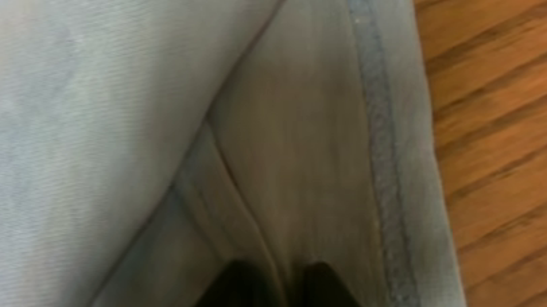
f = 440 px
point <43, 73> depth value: 8.5 cm
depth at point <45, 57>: 8.5 cm
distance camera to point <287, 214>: 9.4 cm
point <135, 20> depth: 8.4 cm
